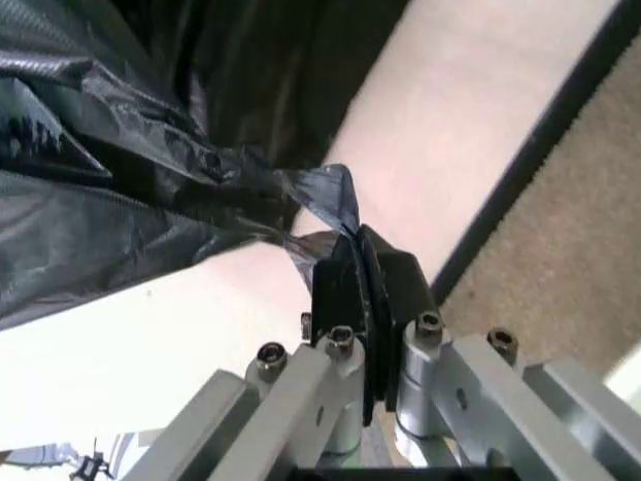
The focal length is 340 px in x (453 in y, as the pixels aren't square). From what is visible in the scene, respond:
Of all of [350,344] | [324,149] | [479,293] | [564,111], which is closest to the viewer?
[350,344]

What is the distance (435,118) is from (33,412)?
598 millimetres

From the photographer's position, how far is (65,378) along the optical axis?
433 millimetres

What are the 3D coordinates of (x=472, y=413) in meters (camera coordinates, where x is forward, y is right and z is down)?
(0.074, 0.034, 0.029)

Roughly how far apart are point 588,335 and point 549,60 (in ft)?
0.867

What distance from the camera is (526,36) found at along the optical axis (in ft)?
1.106

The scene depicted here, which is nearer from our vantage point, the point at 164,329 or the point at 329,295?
the point at 329,295

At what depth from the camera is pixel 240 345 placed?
19.74 inches

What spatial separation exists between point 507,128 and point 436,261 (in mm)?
182

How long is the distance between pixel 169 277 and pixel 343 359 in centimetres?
34.6

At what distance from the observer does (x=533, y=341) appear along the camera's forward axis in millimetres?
479

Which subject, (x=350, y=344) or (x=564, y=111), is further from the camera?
(x=564, y=111)

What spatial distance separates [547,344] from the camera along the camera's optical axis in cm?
46.2

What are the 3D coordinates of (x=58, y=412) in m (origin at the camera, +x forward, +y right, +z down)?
(0.471, -0.375, 0.184)

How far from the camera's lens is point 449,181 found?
430mm

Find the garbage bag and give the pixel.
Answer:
(329,196)

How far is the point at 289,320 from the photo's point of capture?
502 mm

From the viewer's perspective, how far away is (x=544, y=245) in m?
0.478
